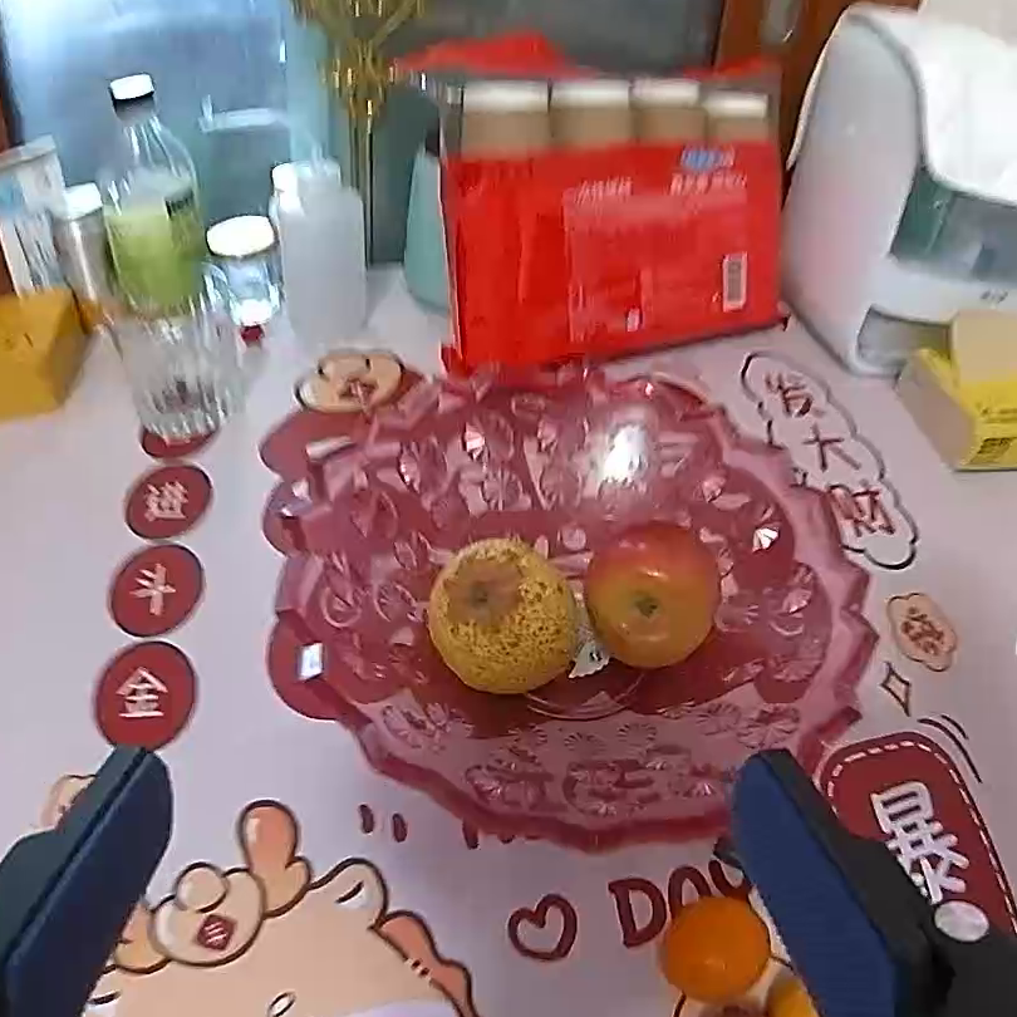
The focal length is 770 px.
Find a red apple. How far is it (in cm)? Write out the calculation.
Position in the image: (652, 593)
Endpoints: (637, 531), (671, 666)
Apparent size = sqrt((671 - 637)^2 + (666 - 531)^2) = 139 px
Physical size: about 6.5 cm
Depth = focal length * physical size / apparent size = 770 * 6.5 / 139 = 36.0 cm
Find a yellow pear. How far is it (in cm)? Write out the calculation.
Position in the image: (501, 614)
Endpoints: (448, 564), (561, 677)
Apparent size = sqrt((561 - 448)^2 + (677 - 564)^2) = 160 px
Physical size: about 7.2 cm
Depth = focal length * physical size / apparent size = 770 * 7.2 / 160 = 34.6 cm
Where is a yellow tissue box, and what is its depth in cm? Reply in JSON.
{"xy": [995, 407], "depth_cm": 46.6}
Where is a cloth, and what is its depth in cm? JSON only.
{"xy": [1002, 112], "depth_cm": 37.1}
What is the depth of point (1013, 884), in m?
0.293
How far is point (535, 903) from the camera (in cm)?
30.3
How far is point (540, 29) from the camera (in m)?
0.519
